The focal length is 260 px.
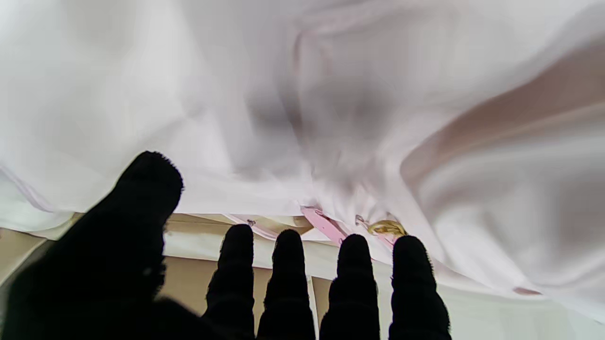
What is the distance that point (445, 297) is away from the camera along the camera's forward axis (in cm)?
40.8

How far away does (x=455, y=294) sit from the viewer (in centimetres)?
40.9

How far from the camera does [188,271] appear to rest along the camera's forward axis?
1.685ft

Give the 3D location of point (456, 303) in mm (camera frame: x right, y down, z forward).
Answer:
(257, 202, 401)

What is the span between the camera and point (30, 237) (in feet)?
2.376

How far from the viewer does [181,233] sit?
1.812ft

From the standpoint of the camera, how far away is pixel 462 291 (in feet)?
1.347

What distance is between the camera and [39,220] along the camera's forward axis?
0.739 m

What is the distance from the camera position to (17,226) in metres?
0.739

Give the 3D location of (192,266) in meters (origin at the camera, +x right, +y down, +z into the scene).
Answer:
(-0.203, 0.184, 0.520)

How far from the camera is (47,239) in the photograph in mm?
709

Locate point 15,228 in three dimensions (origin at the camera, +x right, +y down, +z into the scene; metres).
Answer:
(-0.816, 0.160, 0.743)
